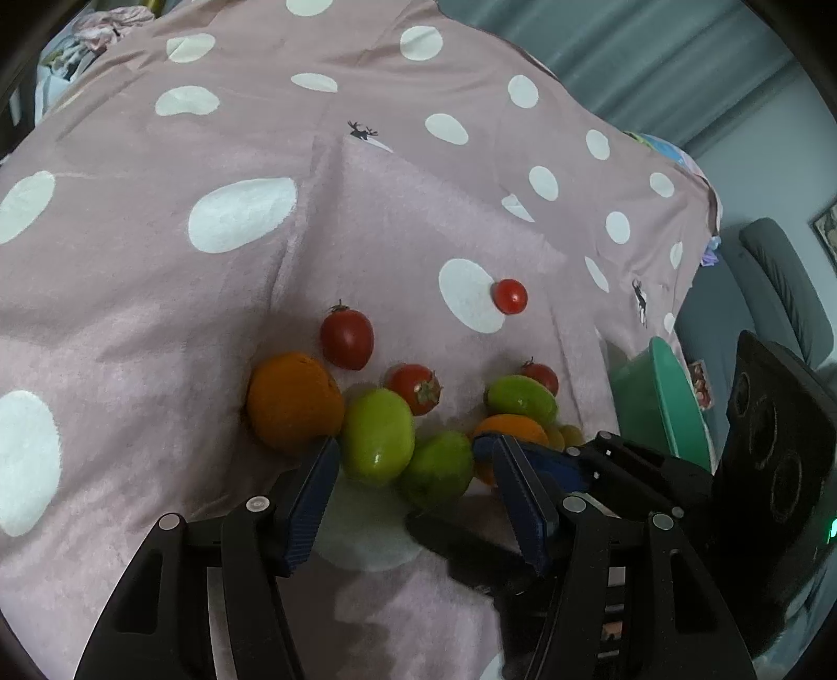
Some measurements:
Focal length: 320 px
**Question:** Please check if the dark red tomato @ (347, 338)'s width goes beyond 0.05 m. Return a boolean.
**Answer:** False

**Question:** How wide does the hand have to open to take the smooth green oval fruit @ (379, 438)?
**Answer:** 0.032 m.

**Question:** Find which of the green plastic bowl and the small orange @ (294, 402) lies farther from the camera.
**Answer:** The green plastic bowl.

**Question:** Which one is closer up, the dark red tomato @ (347, 338) or the smooth green oval fruit @ (379, 438)?
**Answer:** The smooth green oval fruit.

**Question:** Could you work out the distance between the dark red tomato @ (347, 338) and the green plastic bowl @ (658, 411)?
**Answer:** 0.237 m.

